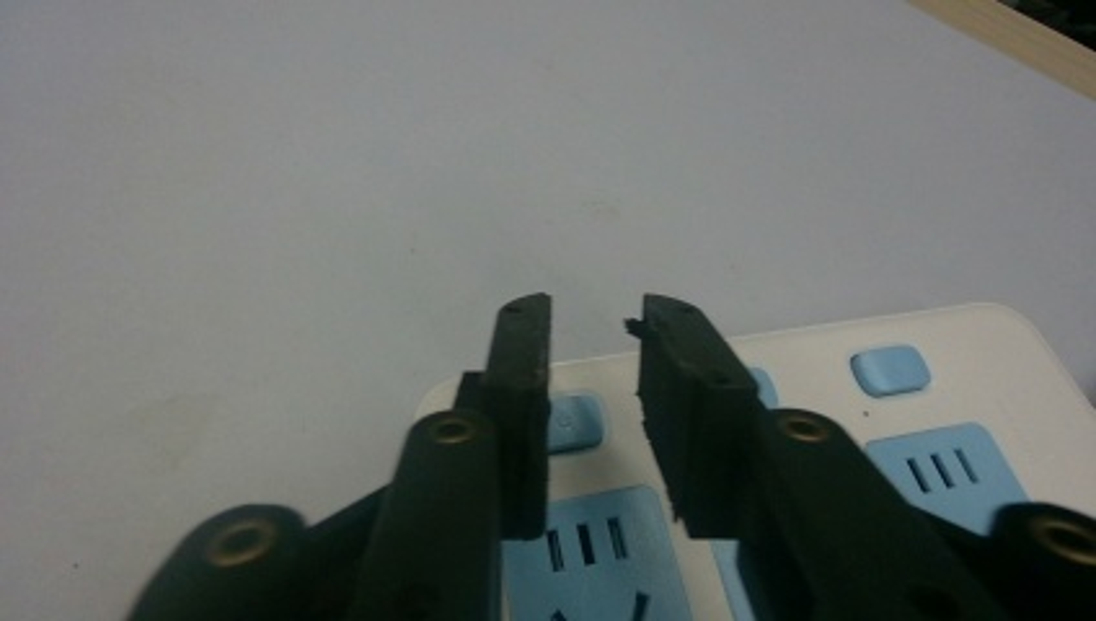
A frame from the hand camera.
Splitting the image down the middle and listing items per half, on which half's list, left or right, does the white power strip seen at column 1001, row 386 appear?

Right

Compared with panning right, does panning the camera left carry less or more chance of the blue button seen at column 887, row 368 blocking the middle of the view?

Less

